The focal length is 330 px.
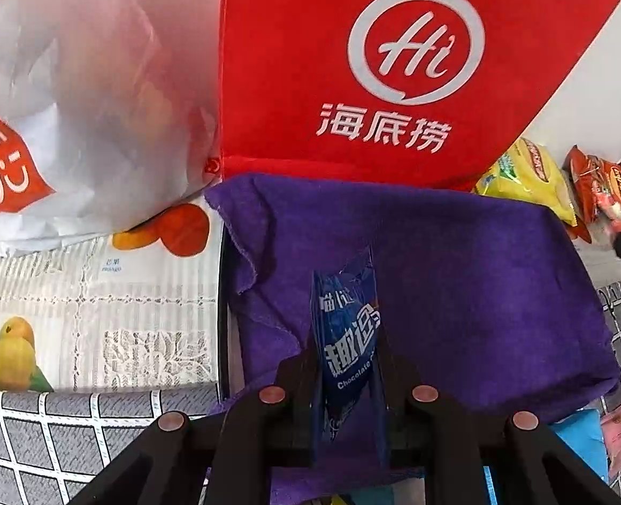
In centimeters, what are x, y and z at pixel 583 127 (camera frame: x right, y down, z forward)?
(39.6, -18.7, 33.2)

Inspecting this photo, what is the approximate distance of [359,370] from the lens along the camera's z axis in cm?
9.4

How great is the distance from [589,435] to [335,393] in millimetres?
202

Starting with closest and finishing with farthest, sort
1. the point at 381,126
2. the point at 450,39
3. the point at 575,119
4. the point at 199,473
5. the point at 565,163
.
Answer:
the point at 199,473
the point at 450,39
the point at 381,126
the point at 575,119
the point at 565,163

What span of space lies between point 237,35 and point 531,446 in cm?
20.2

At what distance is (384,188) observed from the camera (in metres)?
0.253

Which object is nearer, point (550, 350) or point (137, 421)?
point (137, 421)

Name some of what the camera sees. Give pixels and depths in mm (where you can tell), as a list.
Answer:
- blue chocolate packet (346, 330): 94 mm
- red paper bag (378, 36): 150 mm
- white plastic bag (31, 63)

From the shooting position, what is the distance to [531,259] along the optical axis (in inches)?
10.95

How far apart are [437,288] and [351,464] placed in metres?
0.154

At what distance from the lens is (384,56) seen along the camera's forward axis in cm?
16.1

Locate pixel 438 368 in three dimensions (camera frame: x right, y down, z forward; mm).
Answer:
(90, 84, 213)

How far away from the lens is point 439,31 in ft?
0.469

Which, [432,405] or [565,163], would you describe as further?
[565,163]

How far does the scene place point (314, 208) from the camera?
0.827 feet

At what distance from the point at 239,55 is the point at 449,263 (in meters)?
0.224

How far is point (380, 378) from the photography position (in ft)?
0.282

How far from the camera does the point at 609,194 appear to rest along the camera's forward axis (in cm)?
34.2
